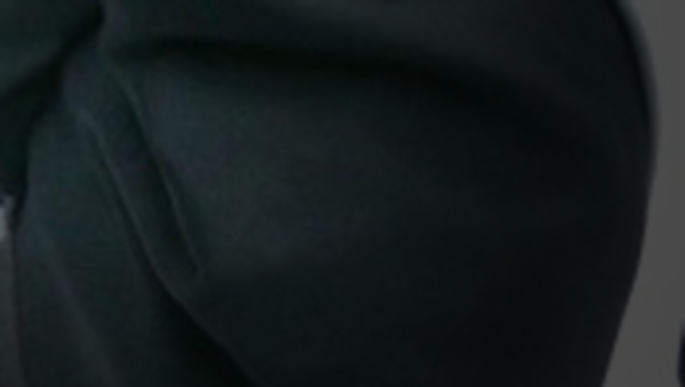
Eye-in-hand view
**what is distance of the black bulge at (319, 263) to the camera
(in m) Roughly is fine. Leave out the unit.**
0.13

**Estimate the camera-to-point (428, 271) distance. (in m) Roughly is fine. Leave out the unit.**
0.13

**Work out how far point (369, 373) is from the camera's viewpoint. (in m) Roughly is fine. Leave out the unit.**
0.13

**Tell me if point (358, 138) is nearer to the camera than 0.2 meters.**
Yes

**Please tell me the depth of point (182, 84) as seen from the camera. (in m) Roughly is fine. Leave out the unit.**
0.12

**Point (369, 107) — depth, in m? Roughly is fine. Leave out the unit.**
0.12

